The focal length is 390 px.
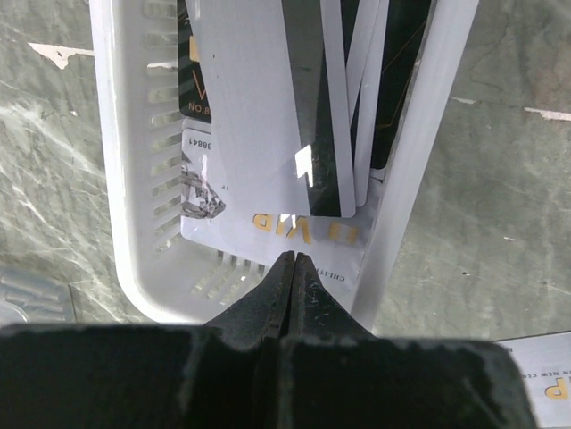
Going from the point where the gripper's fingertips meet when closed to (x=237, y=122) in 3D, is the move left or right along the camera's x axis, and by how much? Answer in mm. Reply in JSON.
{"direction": "left", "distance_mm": 23}

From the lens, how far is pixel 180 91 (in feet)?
0.51

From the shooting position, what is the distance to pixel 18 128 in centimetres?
21.1

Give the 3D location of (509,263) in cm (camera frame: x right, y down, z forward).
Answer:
(9.1, 2.0, 14.8)

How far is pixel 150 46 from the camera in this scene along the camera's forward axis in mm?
134

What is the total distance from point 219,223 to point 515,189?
0.12m

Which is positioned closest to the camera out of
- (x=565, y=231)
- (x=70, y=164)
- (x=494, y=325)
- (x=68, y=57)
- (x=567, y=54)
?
(x=567, y=54)

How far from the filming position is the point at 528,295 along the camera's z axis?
15.1 cm

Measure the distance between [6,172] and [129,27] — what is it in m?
0.15

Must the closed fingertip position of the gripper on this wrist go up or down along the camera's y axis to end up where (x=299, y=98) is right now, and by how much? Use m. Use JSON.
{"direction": "up", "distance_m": 0.059}

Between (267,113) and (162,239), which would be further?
(162,239)

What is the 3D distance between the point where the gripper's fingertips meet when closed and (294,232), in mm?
18

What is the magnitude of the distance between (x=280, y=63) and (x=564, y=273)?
0.13 metres

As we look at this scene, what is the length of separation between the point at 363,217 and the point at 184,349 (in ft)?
0.41

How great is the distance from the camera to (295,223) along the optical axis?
0.532 feet

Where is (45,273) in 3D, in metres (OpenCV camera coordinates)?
(-0.153, 0.037, 0.255)

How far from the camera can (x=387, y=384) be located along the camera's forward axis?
30 millimetres

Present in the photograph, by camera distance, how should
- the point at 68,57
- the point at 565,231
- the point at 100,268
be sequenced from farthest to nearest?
1. the point at 100,268
2. the point at 68,57
3. the point at 565,231

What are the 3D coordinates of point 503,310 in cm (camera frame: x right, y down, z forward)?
(9.4, 4.1, 15.7)

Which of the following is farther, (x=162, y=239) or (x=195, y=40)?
(x=162, y=239)

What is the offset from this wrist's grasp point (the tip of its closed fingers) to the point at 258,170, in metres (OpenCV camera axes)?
(-0.016, -0.036, 0.006)

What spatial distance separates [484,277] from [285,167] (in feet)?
0.31

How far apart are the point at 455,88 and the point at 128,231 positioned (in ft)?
0.43

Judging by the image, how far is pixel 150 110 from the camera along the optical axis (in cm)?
14.2

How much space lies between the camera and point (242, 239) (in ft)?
0.58

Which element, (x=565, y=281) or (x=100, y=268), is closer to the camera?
(x=565, y=281)

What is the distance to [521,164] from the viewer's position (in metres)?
0.13
